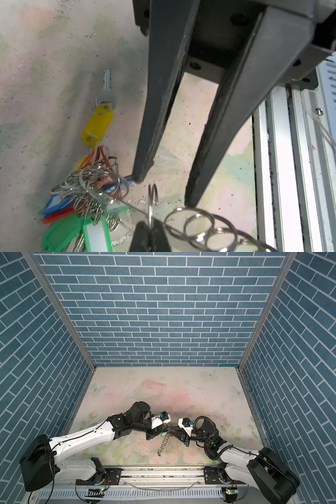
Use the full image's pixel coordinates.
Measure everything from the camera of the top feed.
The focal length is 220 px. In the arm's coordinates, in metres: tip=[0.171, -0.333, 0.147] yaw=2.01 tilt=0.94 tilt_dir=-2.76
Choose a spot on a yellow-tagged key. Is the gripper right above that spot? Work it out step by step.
Yellow-tagged key: pixel (97, 122)
Where the gripper would land: (132, 227)
Gap right in the picture: about -0.042 m
Gap up in the picture: about 0.098 m
Picture right, in the arm's axes = (cos(yaw), sin(yaw)) = (cos(2.01), sin(2.01)) = (-0.425, 0.905)
Picture up, in the arm's axes = (-sin(yaw), cos(yaw)) = (-0.905, -0.425)
Move = gap right * picture right + gap up * picture up = -0.042 * (-0.425, 0.905) + 0.098 * (-0.905, -0.425) = (-0.071, -0.080) m
Target = tip + move = (0.171, -0.333) + (-0.071, -0.080) = (0.100, -0.413) m
Length of the move = sqrt((-0.071)^2 + (-0.080)^2) = 0.107 m
Lined up (within 0.02 m)? 0.107 >= 0.02, so no
